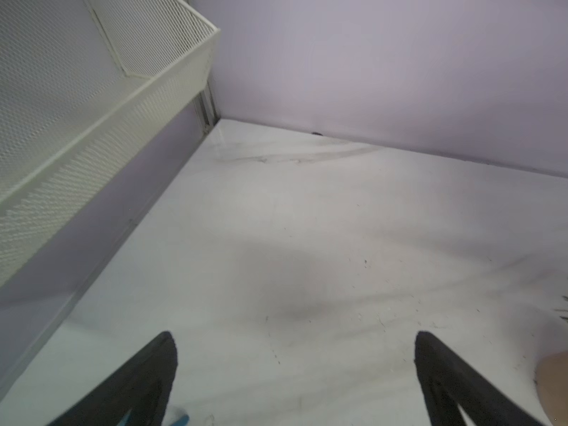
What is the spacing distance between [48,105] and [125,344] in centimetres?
21.0

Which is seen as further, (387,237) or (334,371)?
(387,237)

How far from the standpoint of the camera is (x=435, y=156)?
386mm

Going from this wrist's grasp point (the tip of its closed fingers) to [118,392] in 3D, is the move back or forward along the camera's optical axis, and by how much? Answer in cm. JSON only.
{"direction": "back", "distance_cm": 2.9}

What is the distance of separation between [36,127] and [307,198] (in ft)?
0.90

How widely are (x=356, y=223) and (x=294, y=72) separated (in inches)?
10.33

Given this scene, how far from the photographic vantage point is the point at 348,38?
1.111ft

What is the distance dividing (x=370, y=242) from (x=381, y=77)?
0.808 feet

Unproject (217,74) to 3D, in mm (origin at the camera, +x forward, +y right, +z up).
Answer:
(446, -122, 240)

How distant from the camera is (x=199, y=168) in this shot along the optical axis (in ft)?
1.29

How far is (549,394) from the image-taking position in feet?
0.63

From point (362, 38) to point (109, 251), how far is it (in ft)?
1.43

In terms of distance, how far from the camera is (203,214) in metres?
0.34

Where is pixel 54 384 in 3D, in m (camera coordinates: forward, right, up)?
(0.234, -0.208, -0.146)

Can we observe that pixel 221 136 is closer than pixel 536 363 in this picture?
No

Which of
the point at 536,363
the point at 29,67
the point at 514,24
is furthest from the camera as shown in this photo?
the point at 514,24

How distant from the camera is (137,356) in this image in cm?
8.0

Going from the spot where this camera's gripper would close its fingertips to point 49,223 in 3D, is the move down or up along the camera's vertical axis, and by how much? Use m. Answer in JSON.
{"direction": "up", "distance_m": 0.044}

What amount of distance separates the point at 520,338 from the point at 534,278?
0.259 feet

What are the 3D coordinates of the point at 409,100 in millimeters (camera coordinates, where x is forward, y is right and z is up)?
(372, 205, 171)

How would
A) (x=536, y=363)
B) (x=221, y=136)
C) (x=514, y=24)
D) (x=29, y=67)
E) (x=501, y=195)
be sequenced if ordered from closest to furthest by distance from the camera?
(x=29, y=67) < (x=536, y=363) < (x=514, y=24) < (x=501, y=195) < (x=221, y=136)

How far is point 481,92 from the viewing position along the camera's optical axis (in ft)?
1.08

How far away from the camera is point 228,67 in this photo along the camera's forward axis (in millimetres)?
431

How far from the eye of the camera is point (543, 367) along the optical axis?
0.20 metres

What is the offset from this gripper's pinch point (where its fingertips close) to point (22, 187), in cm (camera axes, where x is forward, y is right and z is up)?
(2.6, -13.0, 6.0)

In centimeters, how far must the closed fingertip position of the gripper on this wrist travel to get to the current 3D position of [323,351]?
16.0

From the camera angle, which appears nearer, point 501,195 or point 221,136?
point 501,195
